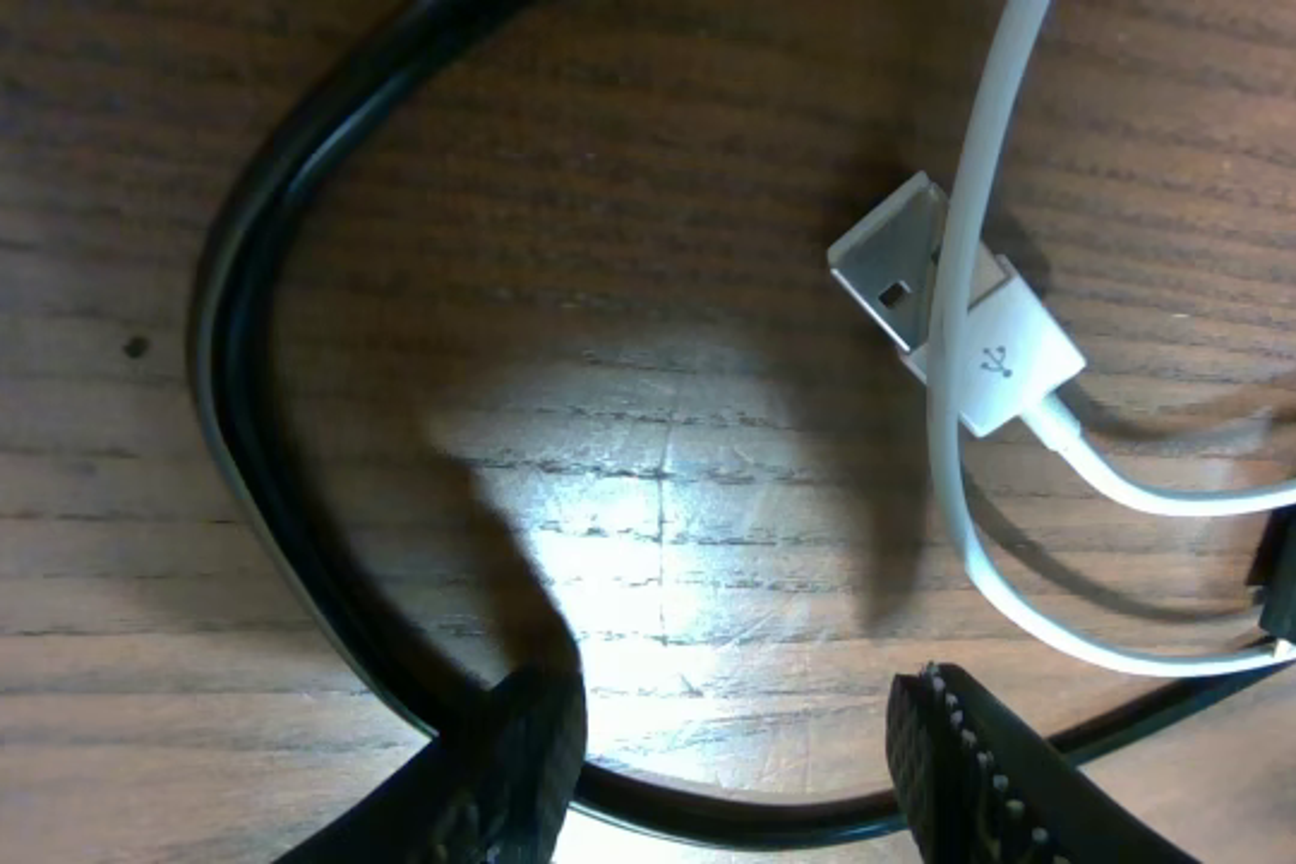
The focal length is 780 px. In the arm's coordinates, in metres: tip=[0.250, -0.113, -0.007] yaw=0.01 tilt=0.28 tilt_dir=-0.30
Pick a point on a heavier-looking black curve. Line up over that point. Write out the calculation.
Heavier-looking black curve: pixel (416, 44)
Going straight down, the gripper lands at: (718, 668)
Offset right in the image: about -0.023 m
Offset up in the image: about 0.072 m
Image right, in the arm's axes = (cos(yaw), sin(yaw)) = (cos(0.01), sin(0.01)) = (1.000, 0.010)
Image up, in the arm's axes = (-sin(yaw), cos(yaw)) = (-0.010, 1.000)
Move = offset right * image right + offset up * image up = -0.023 * (1.000, 0.010) + 0.072 * (-0.010, 1.000) = (-0.024, 0.072) m
Target = tip + move = (0.250, -0.113) + (-0.024, 0.072) = (0.226, -0.041) m
Distance to move = sqrt((-0.024)^2 + 0.072^2) = 0.076 m
Lined up before the move (within 0.02 m)? 0.076 >= 0.02, so no
